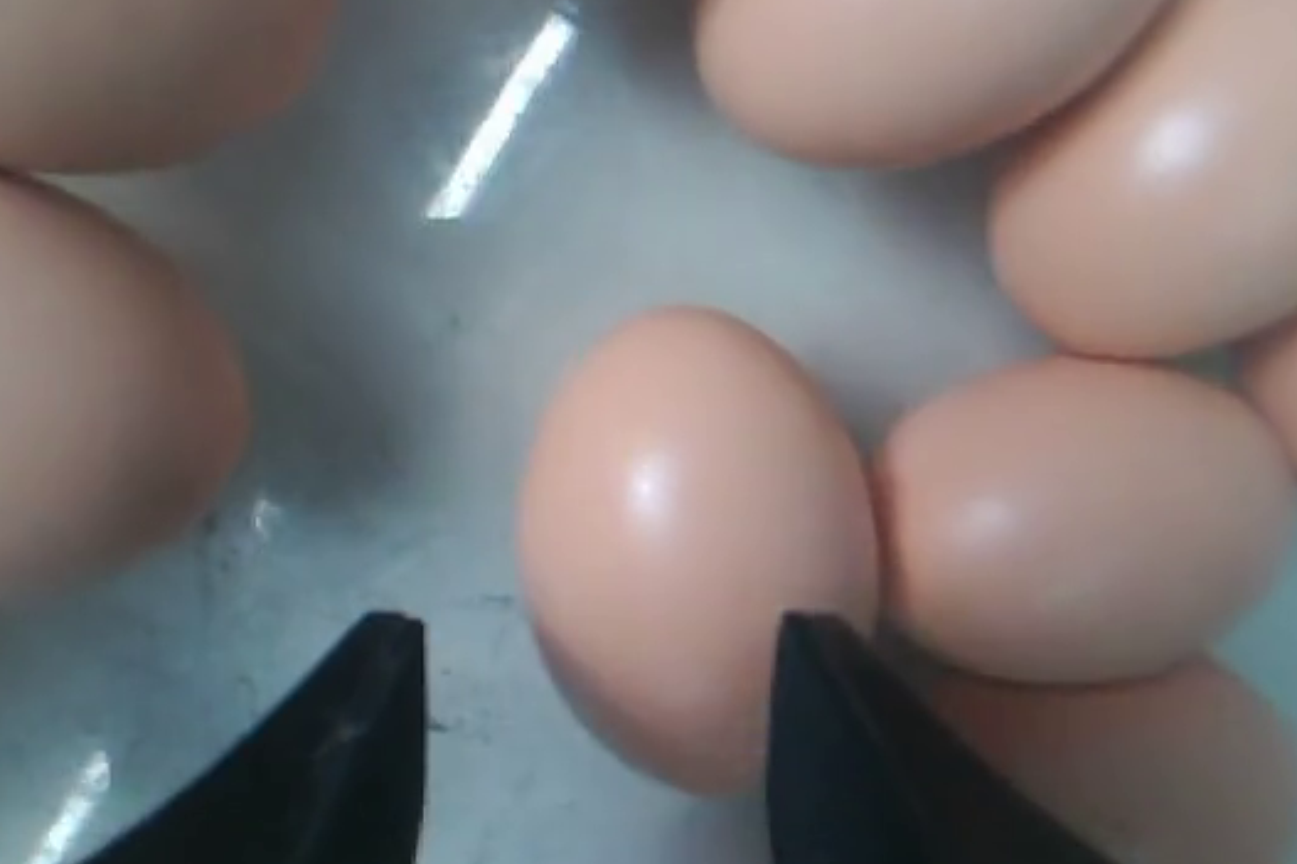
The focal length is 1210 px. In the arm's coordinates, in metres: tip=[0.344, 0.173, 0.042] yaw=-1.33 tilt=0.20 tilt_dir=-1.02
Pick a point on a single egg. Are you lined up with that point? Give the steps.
Single egg: pixel (695, 537)
Spot straight below the gripper: (595, 662)
Gap right in the picture ≈ 0.010 m
Gap up in the picture ≈ 0.013 m
Picture right, in the arm's axes = (cos(yaw), sin(yaw)) = (cos(-1.33), sin(-1.33)) = (0.238, -0.971)
Picture up, in the arm's axes = (-sin(yaw), cos(yaw)) = (0.971, 0.238)
Move = gap right × picture right + gap up × picture up = 0.010 × (0.238, -0.971) + 0.013 × (0.971, 0.238) = (0.015, -0.007) m
Goal = tip + move = (0.344, 0.173) + (0.015, -0.007) = (0.359, 0.166) m
Distance to move = √(0.015² + (-0.007)²) = 0.017 m
Lined up (within 0.02 m)? 0.017 < 0.02, so yes
